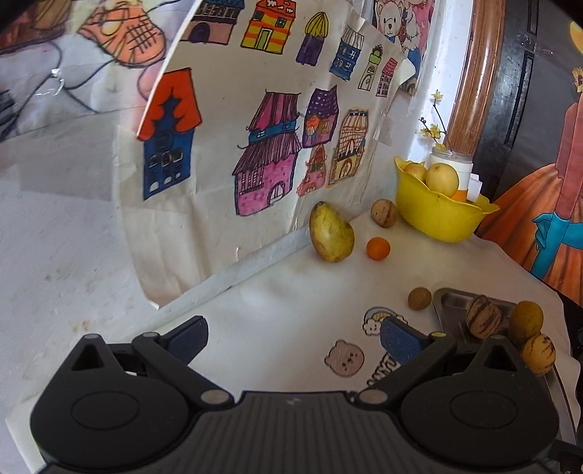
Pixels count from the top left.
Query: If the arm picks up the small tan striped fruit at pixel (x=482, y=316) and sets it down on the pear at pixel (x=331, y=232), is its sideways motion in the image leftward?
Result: Yes.
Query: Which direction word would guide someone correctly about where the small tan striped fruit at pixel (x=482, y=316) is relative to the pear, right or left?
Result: Right.
